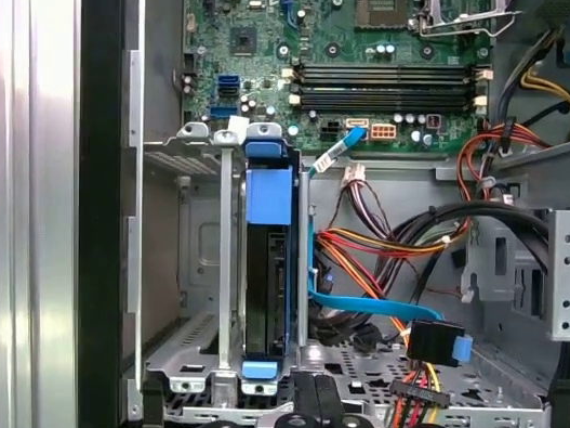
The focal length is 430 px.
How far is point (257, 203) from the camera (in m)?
0.21
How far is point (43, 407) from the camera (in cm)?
37.8
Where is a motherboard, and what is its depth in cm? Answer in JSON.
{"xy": [315, 49], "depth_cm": 34.5}
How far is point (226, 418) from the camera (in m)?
0.20
